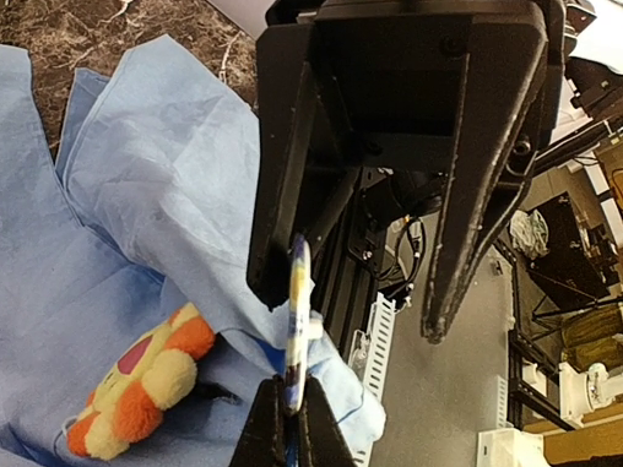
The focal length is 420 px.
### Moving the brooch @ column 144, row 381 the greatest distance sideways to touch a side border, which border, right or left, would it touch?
right

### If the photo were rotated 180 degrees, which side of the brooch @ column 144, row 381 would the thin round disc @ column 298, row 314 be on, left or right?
left

